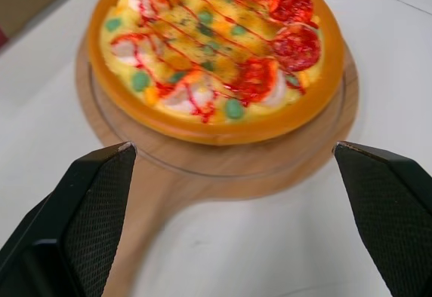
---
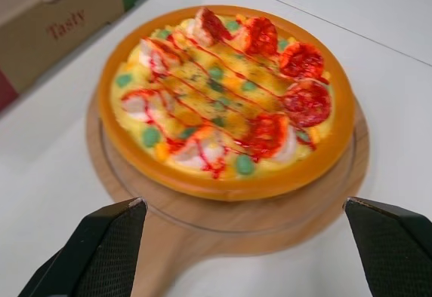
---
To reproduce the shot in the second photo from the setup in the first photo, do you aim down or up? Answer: up
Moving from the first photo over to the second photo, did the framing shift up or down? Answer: up
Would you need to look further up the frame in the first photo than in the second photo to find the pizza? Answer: yes
